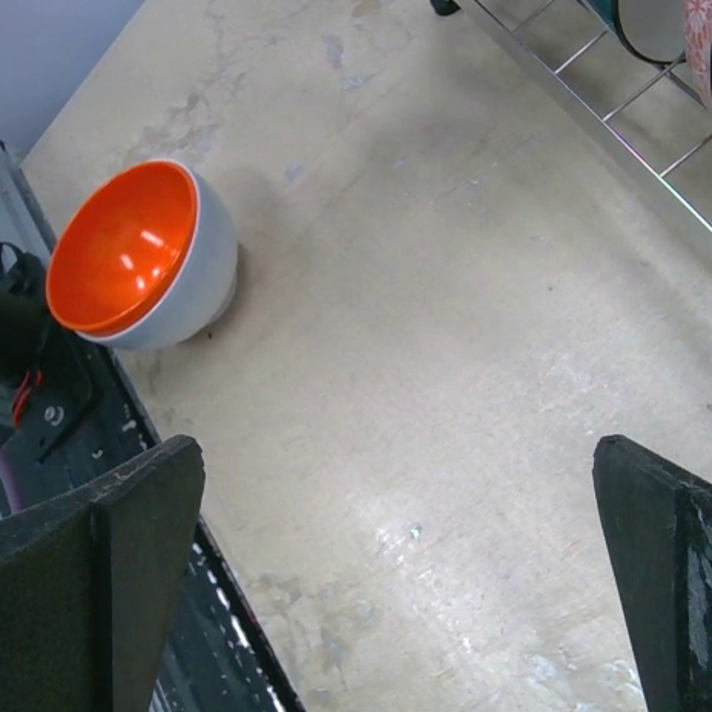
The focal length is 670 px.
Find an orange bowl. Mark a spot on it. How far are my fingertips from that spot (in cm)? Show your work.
Where the fingertips would meet: at (398, 447), depth ≈ 15.0 cm
Orange bowl: at (128, 234), depth ≈ 42.3 cm
Ahead = object depth - fingertip depth = 42.3 - 15.0 = 27.3 cm
Right of the fingertips ≈ -17.5 cm
Down from the fingertips ≈ -10.8 cm
Straight-line distance = sqrt(ahead^2 + right^2 + down^2) = sqrt(27.3^2 + (-17.5)^2 + (-10.8)^2) = 34.2 cm
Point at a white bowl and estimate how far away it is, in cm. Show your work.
Location: (191, 306)
Edge pixels: (136, 349), (222, 200)
Apparent size = sqrt((222 - 136)^2 + (349 - 200)^2) = 172 px
Real size ≈ 9.8 cm
Depth = focal length * real size / apparent size = 670 * 9.8 / 172 = 38.2 cm
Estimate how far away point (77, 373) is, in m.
0.47
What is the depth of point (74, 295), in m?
0.40
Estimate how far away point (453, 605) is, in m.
0.29
